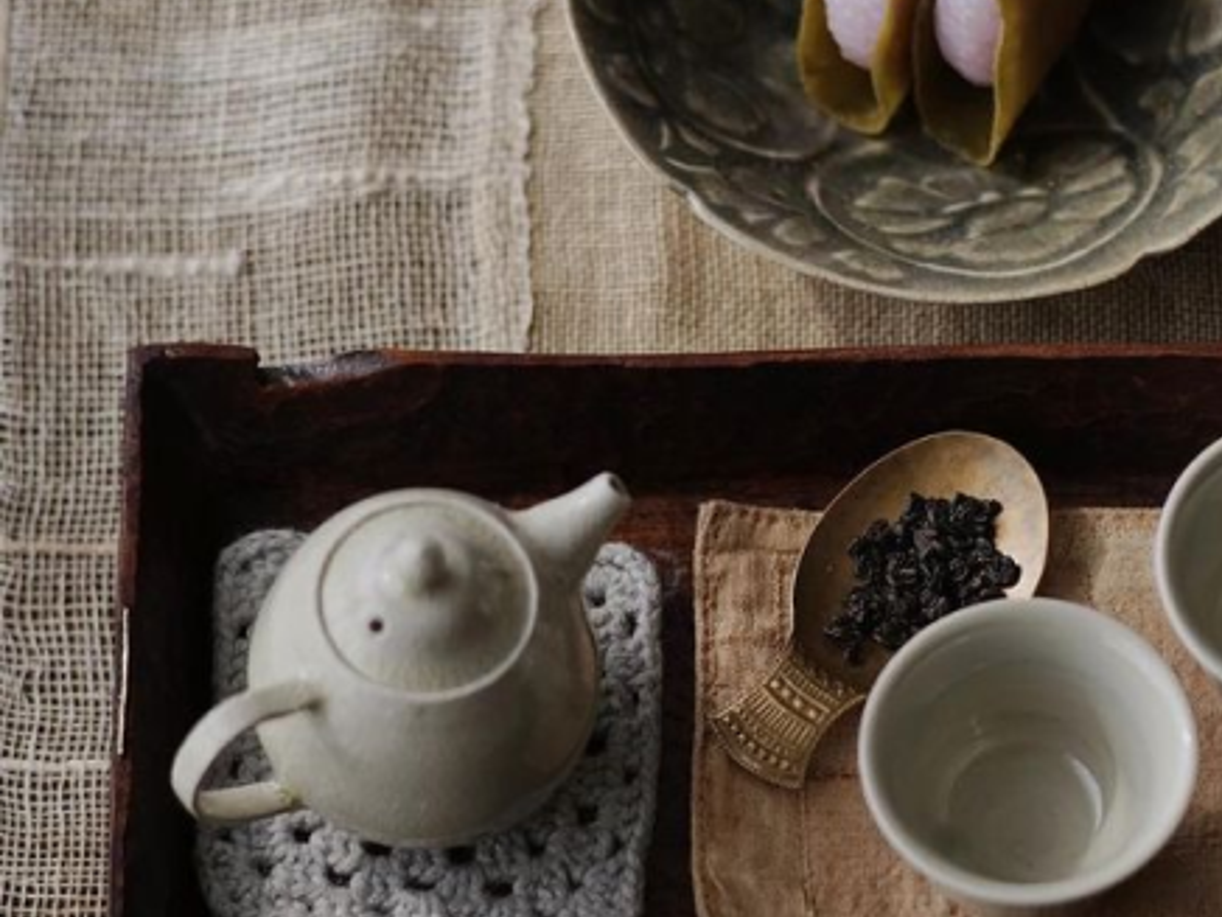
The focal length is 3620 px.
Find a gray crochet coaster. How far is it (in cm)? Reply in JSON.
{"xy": [469, 879], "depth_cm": 76.4}
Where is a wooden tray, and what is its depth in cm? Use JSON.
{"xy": [788, 458], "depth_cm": 80.6}
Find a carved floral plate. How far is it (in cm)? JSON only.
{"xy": [1100, 110], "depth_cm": 86.1}
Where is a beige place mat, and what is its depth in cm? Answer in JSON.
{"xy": [1186, 912], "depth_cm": 75.4}
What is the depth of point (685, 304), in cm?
87.8
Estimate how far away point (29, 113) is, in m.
0.901
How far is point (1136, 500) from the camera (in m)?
0.804
